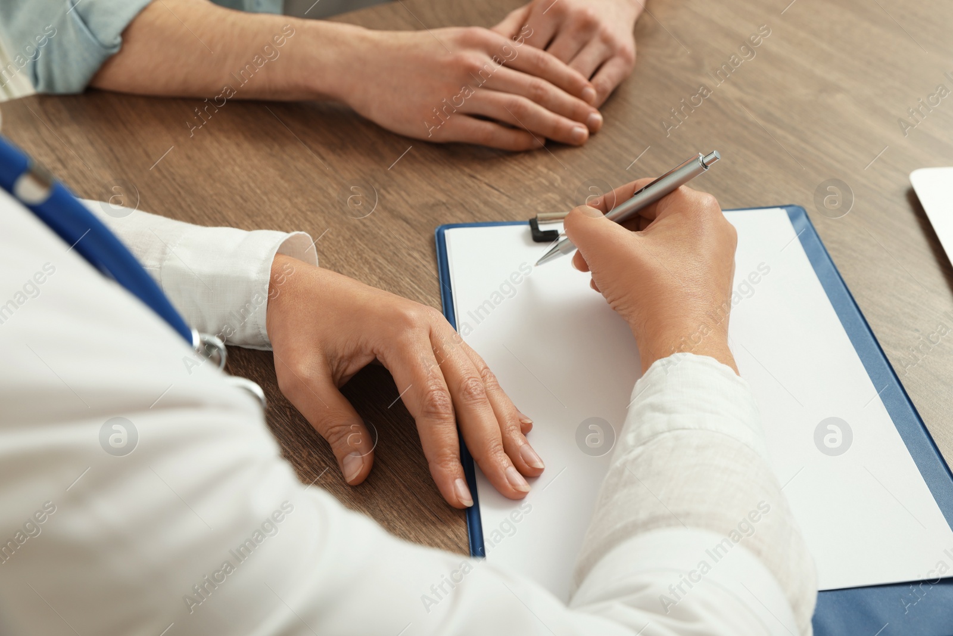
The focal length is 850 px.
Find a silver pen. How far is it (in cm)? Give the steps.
Position in the image: (643, 198)
Edges: (536, 263), (718, 152)
Size in pixels = sqrt((718 - 536)^2 + (263 - 152)^2) = 213 px
Real size: about 13.0 cm
Distance from the camera = focal length * real size / size in pixels = 850 * 13.0 / 213 = 51.9 cm
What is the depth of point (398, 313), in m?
0.460
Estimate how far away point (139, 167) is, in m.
0.568
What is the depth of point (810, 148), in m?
0.616
